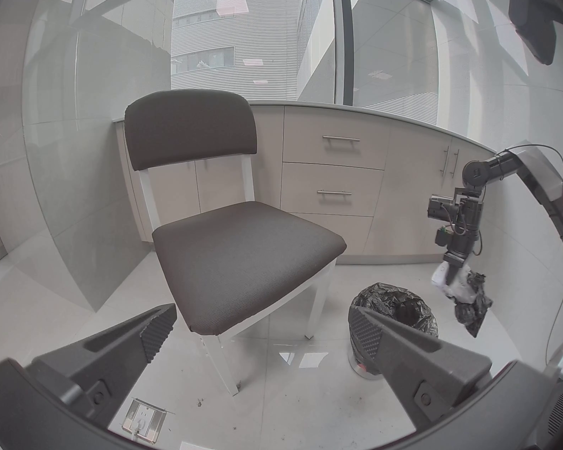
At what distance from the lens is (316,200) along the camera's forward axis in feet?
2.642

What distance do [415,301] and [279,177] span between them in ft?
2.193

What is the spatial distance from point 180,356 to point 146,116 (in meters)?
0.749

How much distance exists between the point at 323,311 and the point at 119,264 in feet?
3.312

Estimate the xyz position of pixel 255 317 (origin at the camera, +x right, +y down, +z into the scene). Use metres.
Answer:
(-0.040, 0.154, 0.283)

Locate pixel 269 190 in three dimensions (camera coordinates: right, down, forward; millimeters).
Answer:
(-49, -147, 779)

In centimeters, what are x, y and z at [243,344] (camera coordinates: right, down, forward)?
(-12.9, 43.4, 58.7)

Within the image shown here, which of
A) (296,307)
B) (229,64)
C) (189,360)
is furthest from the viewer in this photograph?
(229,64)

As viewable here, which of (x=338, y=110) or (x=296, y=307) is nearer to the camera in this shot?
(x=338, y=110)

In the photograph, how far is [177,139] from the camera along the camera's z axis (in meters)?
0.400

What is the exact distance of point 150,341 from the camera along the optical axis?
6.0 cm

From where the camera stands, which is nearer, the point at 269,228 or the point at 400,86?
the point at 269,228

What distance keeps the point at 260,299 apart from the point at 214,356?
0.156 meters

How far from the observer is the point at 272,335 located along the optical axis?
2.085 feet

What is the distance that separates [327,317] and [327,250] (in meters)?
0.491

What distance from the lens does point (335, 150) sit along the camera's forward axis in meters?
0.703

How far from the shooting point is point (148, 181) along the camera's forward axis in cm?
40.2

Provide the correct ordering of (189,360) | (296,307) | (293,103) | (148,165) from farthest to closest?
(296,307) → (293,103) → (189,360) → (148,165)

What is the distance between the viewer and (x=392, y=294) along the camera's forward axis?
529 millimetres

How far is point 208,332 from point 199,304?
41 millimetres

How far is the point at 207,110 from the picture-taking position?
43.2 centimetres

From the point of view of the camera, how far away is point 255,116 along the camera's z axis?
0.630 meters

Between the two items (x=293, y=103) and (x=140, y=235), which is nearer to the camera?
(x=293, y=103)
